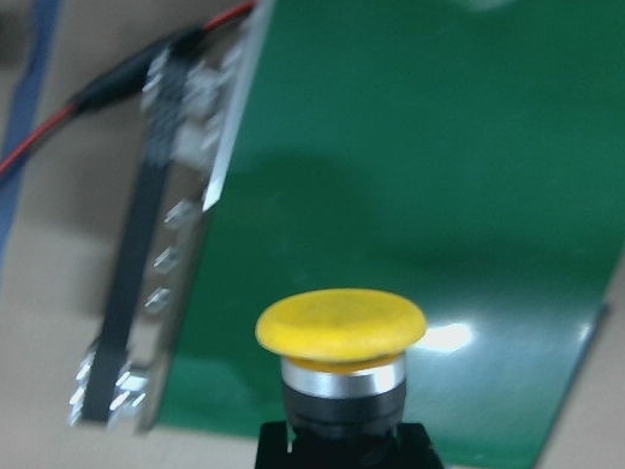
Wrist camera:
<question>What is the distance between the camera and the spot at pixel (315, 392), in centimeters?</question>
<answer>12.7</answer>
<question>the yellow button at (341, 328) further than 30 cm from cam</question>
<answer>no</answer>
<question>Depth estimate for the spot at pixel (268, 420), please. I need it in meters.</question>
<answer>0.190</answer>
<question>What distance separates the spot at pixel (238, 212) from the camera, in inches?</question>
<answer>6.8</answer>
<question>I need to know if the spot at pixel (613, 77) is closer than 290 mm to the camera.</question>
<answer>yes</answer>
